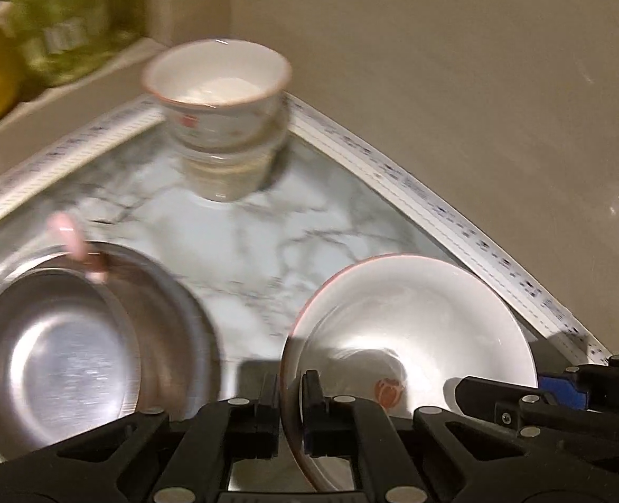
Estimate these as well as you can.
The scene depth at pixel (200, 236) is 0.338 meters.
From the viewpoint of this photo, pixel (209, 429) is 0.079 meters away.
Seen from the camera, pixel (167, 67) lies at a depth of 0.294 meters.
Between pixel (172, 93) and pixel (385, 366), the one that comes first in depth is pixel (385, 366).
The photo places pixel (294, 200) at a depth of 0.377 meters.
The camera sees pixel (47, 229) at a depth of 0.314 meters.
